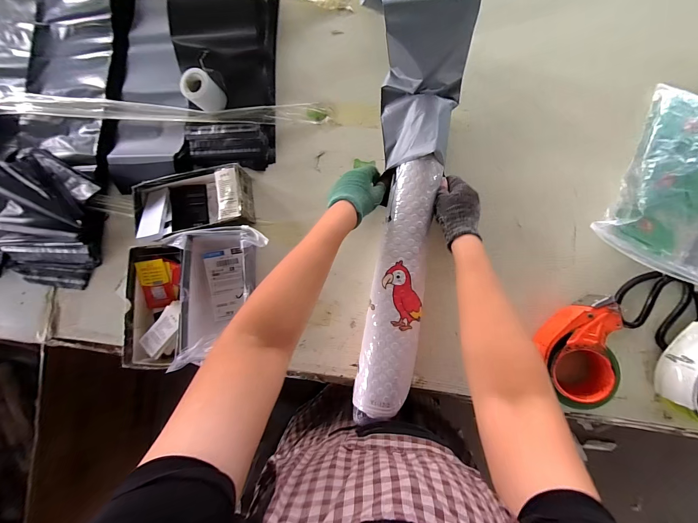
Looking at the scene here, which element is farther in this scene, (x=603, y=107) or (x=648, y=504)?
(x=648, y=504)

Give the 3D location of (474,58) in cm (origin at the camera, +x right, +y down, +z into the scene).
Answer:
(23.3, -37.7, 54.6)

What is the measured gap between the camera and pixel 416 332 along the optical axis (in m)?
0.46

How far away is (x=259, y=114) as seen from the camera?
0.56 metres

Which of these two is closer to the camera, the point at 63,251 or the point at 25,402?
the point at 63,251

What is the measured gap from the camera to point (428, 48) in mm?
449

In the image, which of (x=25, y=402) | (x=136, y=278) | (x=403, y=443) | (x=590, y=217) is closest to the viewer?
(x=403, y=443)

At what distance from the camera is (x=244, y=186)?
54.2 cm

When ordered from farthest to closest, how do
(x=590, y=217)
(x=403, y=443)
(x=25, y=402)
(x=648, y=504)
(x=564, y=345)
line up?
(x=648, y=504), (x=25, y=402), (x=590, y=217), (x=564, y=345), (x=403, y=443)

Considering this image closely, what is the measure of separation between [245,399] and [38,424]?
2.681 ft

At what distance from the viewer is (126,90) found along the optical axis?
584mm

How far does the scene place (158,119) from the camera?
0.58 meters

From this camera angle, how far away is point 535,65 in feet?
1.80

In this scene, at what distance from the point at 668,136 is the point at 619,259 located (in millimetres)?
190

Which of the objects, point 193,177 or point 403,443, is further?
point 193,177

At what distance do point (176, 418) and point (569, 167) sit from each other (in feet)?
2.18

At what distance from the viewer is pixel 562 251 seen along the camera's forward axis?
49.5cm

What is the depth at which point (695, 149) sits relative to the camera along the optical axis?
42.2cm

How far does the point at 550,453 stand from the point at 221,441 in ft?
0.98

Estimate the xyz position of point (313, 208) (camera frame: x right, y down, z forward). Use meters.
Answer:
(-0.068, -0.101, 0.561)

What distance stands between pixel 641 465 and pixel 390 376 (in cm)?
142.6

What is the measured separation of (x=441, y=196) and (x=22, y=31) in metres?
0.94

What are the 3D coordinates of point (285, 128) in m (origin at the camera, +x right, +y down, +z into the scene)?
(-0.123, -0.255, 0.566)
